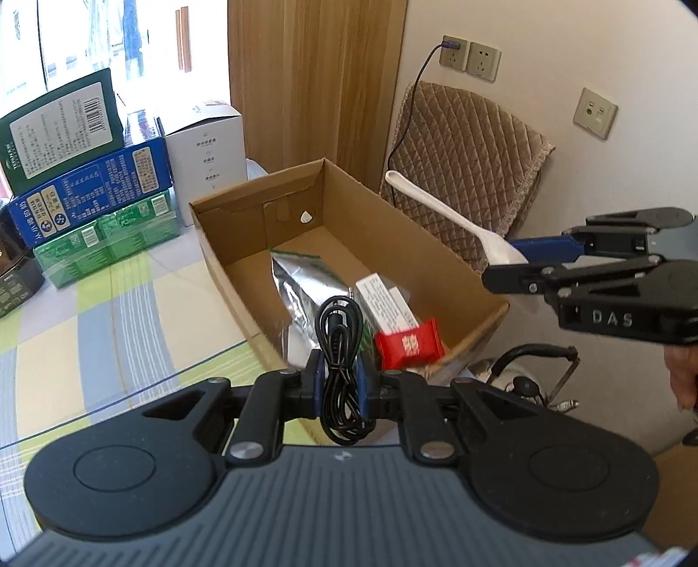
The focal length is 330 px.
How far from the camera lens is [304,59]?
0.722 m

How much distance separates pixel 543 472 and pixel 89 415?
44.7 cm

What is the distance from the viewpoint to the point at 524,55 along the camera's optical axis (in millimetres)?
494

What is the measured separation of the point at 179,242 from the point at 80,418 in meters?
0.327

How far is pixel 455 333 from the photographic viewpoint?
38.7 centimetres

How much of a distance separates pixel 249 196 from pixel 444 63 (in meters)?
0.562

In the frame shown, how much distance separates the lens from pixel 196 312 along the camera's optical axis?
41.2 cm

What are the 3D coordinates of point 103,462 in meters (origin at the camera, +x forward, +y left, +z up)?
(0.045, 0.050, -0.037)

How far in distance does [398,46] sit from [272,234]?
1.928 feet

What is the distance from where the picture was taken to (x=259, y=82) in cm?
71.8

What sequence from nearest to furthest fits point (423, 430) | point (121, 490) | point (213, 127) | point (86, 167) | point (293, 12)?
point (121, 490), point (423, 430), point (86, 167), point (213, 127), point (293, 12)

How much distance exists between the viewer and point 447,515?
0.043 m

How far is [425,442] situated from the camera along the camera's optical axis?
0.211 feet

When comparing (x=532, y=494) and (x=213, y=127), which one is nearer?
(x=532, y=494)

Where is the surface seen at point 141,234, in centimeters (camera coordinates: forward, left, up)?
(46.9, 34.7, 8.2)

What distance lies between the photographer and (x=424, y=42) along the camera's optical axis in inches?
24.04

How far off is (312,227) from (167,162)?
27.2 cm

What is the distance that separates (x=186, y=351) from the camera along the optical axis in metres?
0.373

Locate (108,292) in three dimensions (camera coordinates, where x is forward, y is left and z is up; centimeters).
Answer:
(41.2, 37.2, -1.3)

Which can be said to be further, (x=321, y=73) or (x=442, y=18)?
(x=321, y=73)

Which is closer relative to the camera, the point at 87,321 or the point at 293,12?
the point at 87,321

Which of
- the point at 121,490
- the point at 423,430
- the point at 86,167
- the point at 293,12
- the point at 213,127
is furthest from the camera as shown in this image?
the point at 293,12

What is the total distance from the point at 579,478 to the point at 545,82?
746mm
